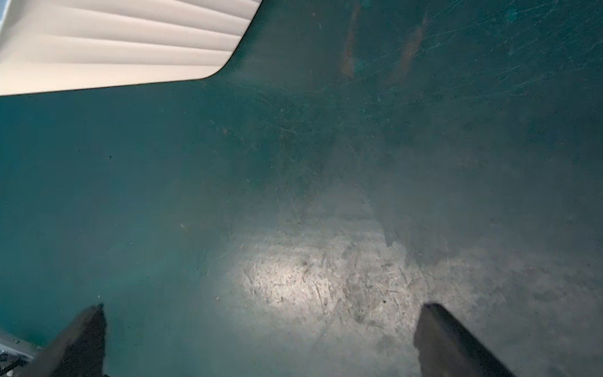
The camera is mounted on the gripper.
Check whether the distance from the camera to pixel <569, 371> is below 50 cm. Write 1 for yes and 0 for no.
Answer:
1
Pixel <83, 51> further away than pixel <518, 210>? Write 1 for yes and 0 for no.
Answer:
0
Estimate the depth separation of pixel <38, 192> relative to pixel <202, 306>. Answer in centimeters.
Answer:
About 7.9 cm.
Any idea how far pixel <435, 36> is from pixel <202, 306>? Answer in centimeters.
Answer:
About 32.0 cm.
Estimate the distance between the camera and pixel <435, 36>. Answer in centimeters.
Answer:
About 27.3 cm.
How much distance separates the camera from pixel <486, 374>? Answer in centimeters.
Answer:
About 8.2 cm.
